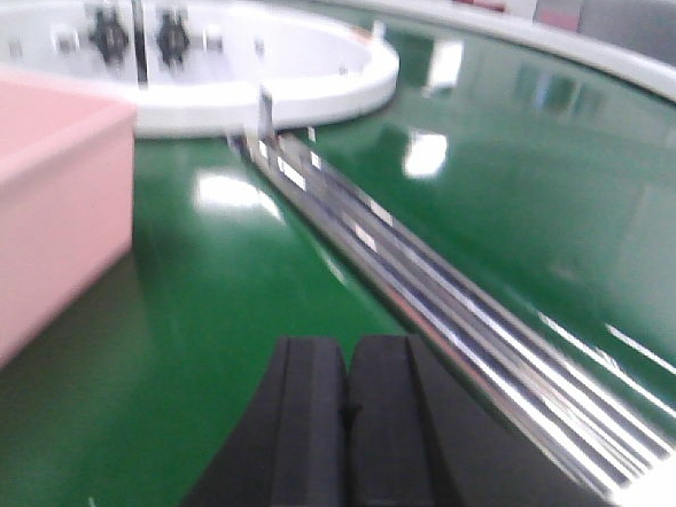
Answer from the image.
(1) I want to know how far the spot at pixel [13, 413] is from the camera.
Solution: 288 millimetres
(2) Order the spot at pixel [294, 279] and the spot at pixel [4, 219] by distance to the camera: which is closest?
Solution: The spot at pixel [4, 219]
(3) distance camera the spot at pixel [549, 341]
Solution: 380 millimetres
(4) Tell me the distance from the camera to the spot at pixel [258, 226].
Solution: 465 millimetres
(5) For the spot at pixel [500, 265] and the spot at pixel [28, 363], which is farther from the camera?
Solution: The spot at pixel [500, 265]
